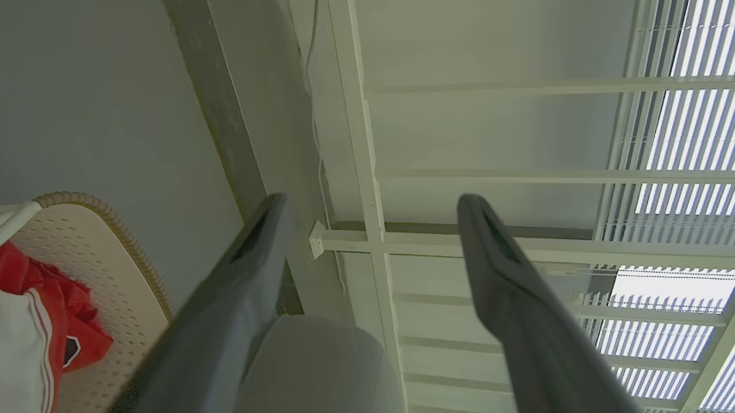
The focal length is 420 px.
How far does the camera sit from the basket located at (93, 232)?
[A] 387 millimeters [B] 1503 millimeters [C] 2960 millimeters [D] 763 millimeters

A

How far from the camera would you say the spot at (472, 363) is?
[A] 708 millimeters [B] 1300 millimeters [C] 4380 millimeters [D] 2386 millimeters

B

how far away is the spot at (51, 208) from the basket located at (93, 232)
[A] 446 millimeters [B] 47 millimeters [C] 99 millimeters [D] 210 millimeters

B

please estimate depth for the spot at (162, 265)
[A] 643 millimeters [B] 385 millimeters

A

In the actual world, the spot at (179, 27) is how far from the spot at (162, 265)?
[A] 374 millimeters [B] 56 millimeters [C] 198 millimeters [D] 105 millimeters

A

